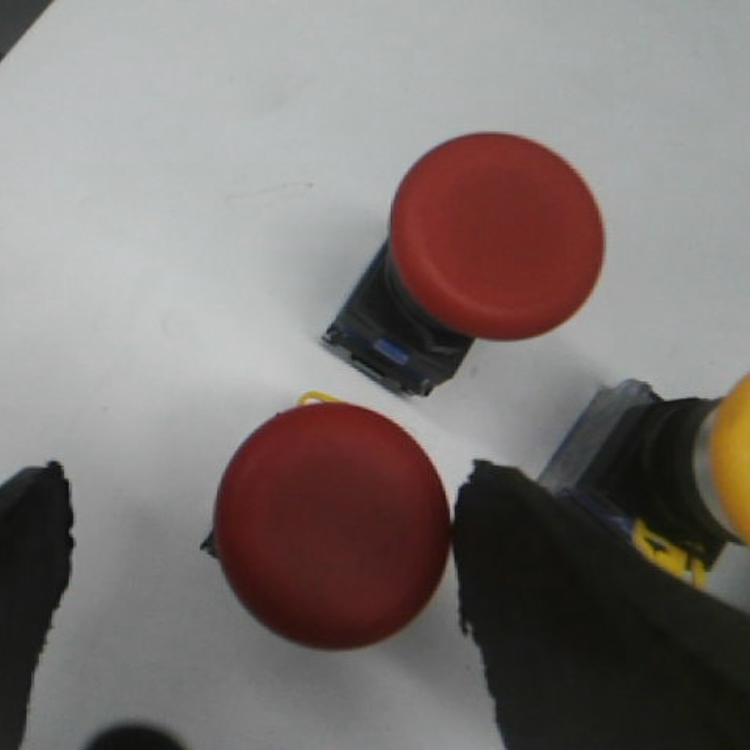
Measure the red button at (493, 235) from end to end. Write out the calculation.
Actual size ≈ 3.7 cm
Endpoints: (391, 235), (602, 235)
Size in the image = 602 - 391 = 211 px
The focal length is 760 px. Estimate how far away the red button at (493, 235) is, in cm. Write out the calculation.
Distance from the camera = focal length · actual size / size in the image = 760 · 3.7 / 211 = 13.3 cm
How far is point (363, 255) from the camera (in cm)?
20.9
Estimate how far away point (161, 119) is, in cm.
21.4
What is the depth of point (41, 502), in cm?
11.2
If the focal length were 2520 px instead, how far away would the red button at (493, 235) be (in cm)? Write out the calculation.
Distance from the camera = focal length · actual size / size in the image = 2520 · 3.7 / 211 = 44.2 cm
